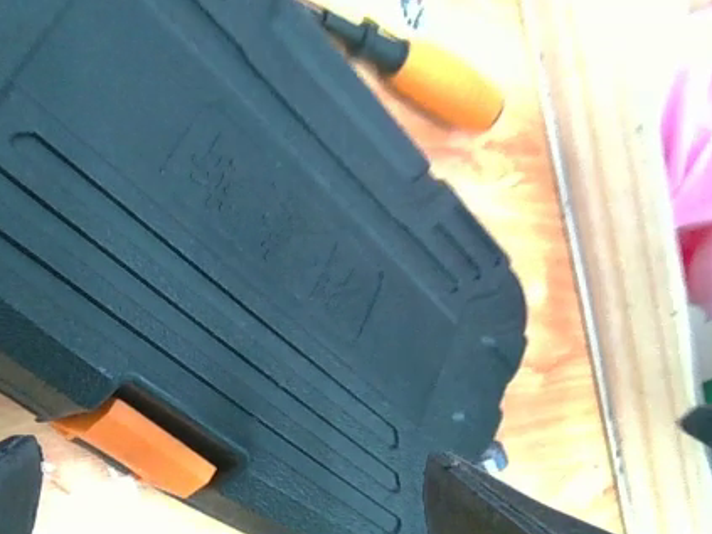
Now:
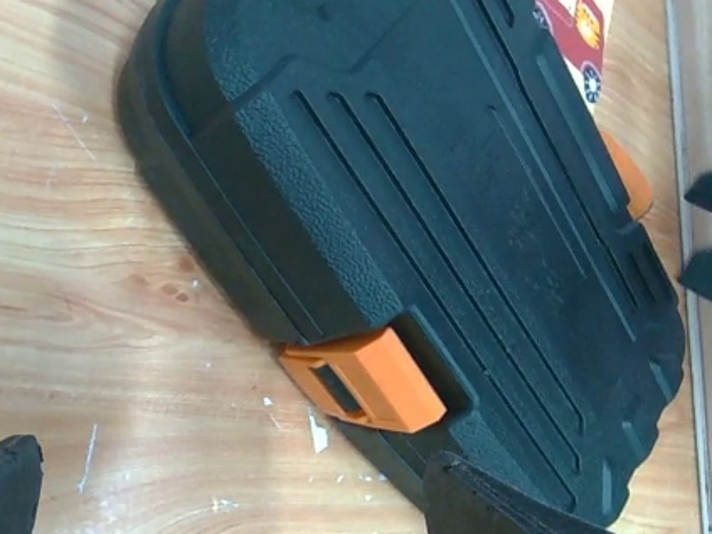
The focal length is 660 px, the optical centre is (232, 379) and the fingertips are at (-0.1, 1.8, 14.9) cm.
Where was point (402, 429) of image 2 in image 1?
[177, 494]
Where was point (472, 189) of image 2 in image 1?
[200, 209]
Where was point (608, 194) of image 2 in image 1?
[399, 163]
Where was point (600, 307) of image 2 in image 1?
[403, 297]
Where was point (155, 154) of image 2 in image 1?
out of view
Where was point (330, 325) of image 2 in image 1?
[52, 405]
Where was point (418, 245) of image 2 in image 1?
[127, 297]
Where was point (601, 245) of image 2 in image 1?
[396, 224]
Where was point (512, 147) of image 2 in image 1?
[252, 143]
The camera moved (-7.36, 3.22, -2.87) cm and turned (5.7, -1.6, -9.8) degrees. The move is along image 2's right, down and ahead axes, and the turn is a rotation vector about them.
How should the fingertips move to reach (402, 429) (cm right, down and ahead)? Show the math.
Same point in image 1: (177, 494)
Lens distortion: small
Without the rotation = (177, 494) rotated by (-5.7, 1.6, 9.8) degrees = (170, 553)
Disparity in x = 170 - 402 = -232 px
Pixels from centre = 170 - 232 = -62 px
Depth = (focal length · move right - pixels from centre · move ahead) / disparity = (660 · (-7.36) - (-62) · (-2.87)) / (-232) = (-4857.6 - 177.94) / (-232) = -5035.54 / (-232) = 21.7 cm
Right of the camera = (x - centre x) · depth / focal length = (402 - 232) · 21.7 / 660 = 5.6 cm
Down from the camera = (y - centre y) · depth / focal length = (429 - 379) · 21.7 / 660 = 1.6 cm
From the fingertips = (right, down, depth) - fingertips = (5.6, 1.6, 21.7) - (-0.1, 1.8, 14.9) = (5.7, -0.2, 6.8) cm
If I closed now, would that point be between the fingertips? no
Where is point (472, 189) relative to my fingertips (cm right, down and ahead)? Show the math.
Same point in image 1: (200, 209)
Lens distortion: small
Without the rotation = (200, 209) rotated by (-5.7, 1.6, 9.8) degrees = (242, 276)
Disparity in x = 242 - 472 = -230 px
Pixels from centre = 242 - 232 = 10 px
Depth = (focal length · move right - pixels from centre · move ahead) / disparity = (660 · (-7.36) - 10 · (-2.87)) / (-230) = (-4857.6 - (-28.7)) / (-230) = -4828.9 / (-230) = 21.0 cm
Right of the camera = (x - centre x) · depth / focal length = (472 - 232) · 21.0 / 660 = 7.6 cm
Down from the camera = (y - centre y) · depth / focal length = (189 - 379) · 21.0 / 660 = -6.0 cm
From the fingertips = (right, down, depth) - fingertips = (7.6, -6.0, 21.0) - (-0.1, 1.8, 14.9) = (7.7, -7.8, 6.1) cm
If I closed now, would that point be between the fingertips? no
